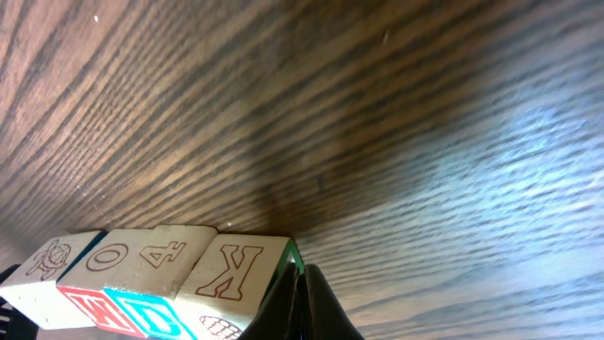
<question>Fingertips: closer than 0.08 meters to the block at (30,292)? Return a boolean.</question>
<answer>False</answer>
